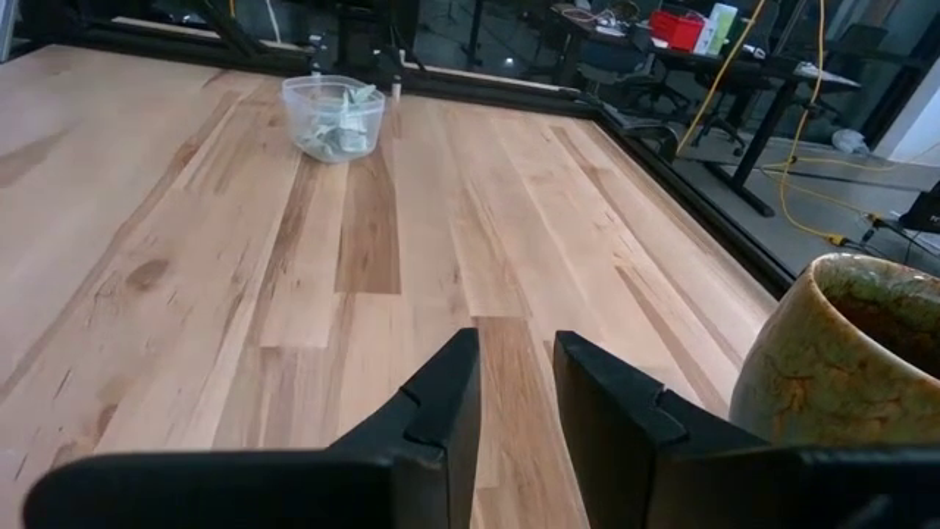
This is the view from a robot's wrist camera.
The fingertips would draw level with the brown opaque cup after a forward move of 55 millimetres.
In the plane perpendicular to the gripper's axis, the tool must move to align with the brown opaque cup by 125 millimetres right and 49 millimetres down.
